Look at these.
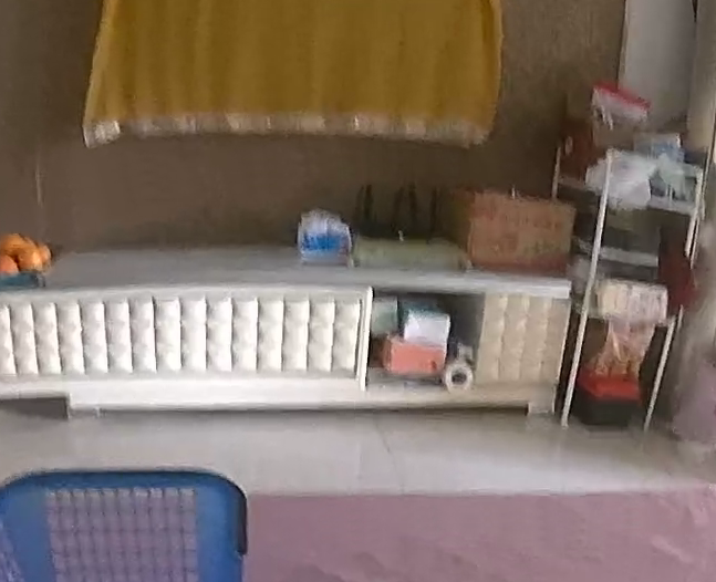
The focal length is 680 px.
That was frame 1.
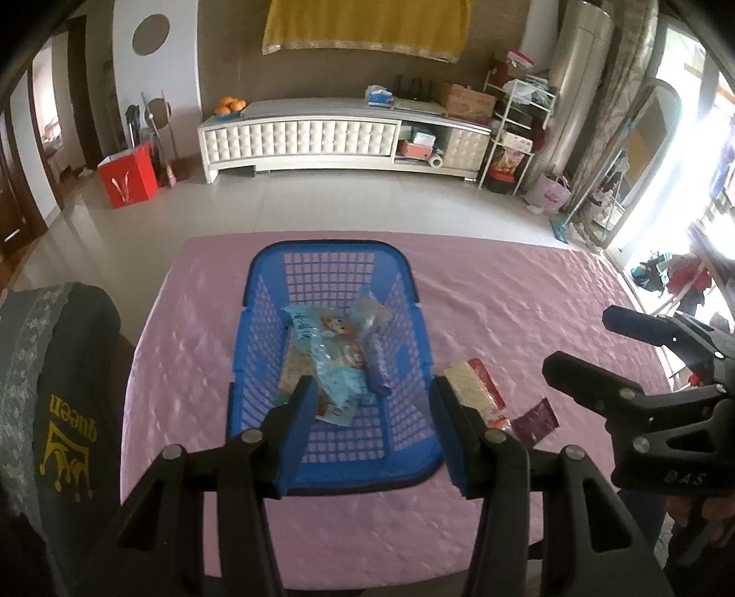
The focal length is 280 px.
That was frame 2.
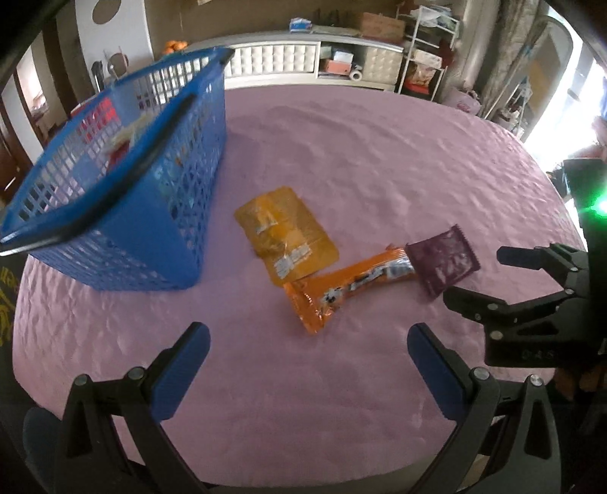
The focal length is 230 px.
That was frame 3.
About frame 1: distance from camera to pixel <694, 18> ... 1.99 m
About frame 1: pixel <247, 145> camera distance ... 1.94 m
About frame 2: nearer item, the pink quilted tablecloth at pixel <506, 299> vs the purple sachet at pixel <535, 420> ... the purple sachet
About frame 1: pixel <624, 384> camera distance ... 1.89 m
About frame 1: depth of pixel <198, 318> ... 1.71 m
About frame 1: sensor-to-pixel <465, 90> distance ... 1.92 m
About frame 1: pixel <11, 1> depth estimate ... 1.72 m
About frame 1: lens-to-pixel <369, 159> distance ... 2.00 m
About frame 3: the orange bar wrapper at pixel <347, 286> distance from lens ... 0.15 m
